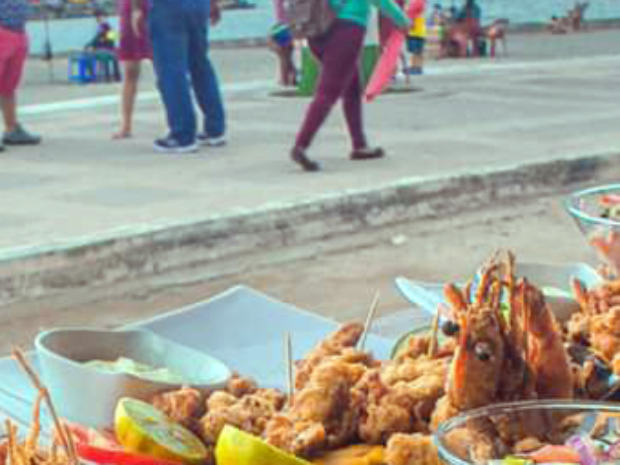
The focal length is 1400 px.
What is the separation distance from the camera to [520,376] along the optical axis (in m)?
1.98

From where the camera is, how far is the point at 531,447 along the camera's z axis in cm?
166

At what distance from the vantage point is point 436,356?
236 centimetres

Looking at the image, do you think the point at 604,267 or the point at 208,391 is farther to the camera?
the point at 604,267

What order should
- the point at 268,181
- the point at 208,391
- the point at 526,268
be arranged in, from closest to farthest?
the point at 208,391 < the point at 526,268 < the point at 268,181

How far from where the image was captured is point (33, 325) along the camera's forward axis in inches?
281

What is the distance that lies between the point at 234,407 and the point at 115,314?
209 inches

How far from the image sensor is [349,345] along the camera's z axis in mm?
2474

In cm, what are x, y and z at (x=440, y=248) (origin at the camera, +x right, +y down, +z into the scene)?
(81, 11, 915)

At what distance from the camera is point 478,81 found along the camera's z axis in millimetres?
20545

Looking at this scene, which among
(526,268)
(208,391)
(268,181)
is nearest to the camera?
(208,391)

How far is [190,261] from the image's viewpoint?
8542 mm

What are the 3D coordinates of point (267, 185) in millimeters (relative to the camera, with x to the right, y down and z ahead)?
(-320, -347, 10402)

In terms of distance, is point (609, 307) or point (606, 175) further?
point (606, 175)

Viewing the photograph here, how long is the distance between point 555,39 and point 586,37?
0.91m

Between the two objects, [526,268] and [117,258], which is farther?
[117,258]

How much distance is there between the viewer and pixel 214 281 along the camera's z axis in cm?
821

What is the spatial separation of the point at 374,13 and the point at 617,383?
14758 mm

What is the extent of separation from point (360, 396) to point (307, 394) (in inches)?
3.3

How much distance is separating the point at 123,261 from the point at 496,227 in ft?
9.67

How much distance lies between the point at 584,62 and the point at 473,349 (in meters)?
21.5

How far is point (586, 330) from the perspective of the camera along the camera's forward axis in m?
2.58

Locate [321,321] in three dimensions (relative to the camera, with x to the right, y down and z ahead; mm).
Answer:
(23, 186, 2941)
